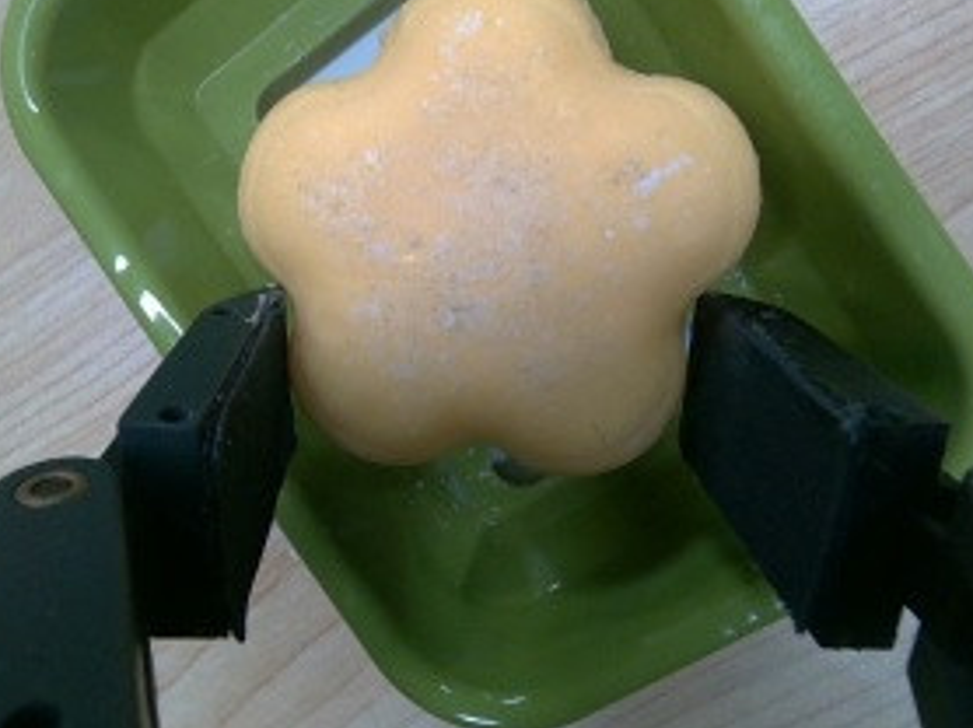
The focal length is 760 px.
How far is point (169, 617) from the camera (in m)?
0.074
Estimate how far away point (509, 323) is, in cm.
7.6
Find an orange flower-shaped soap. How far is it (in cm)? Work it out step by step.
Pixel: (495, 211)
Opposite edges: (340, 439), (620, 63)
Apparent size = sqrt((620 - 340)^2 + (439 - 63)^2) = 469 px
Actual size ≈ 4.8 cm
Depth = focal length * actual size / apparent size = 760 * 4.8 / 469 = 7.8 cm
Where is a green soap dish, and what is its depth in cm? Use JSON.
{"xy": [876, 267], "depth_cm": 9.6}
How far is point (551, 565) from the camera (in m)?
0.126
